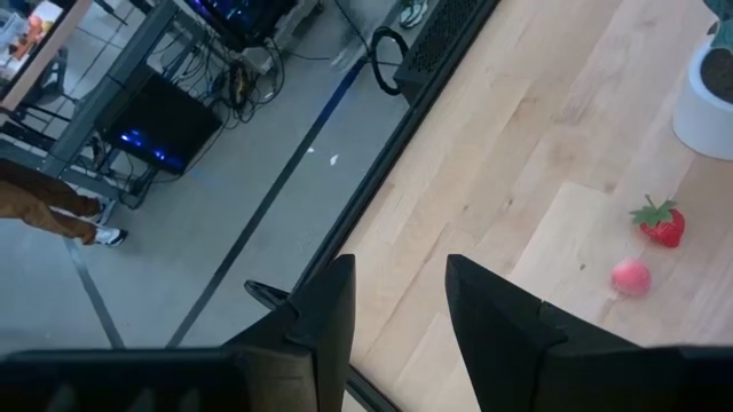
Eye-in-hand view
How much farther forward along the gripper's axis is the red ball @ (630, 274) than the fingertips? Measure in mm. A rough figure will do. 192 mm
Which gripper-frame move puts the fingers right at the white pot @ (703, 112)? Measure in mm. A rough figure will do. right 282 mm, up 26 mm, forward 236 mm
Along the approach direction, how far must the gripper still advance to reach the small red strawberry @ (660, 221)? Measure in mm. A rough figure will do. 211 mm
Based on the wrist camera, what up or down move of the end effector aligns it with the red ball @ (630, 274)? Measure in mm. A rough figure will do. down 110 mm
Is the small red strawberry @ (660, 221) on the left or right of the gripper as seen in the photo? right
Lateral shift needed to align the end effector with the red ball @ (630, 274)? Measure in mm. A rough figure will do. right 221 mm
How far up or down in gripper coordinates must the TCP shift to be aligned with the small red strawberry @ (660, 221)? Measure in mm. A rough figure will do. down 67 mm
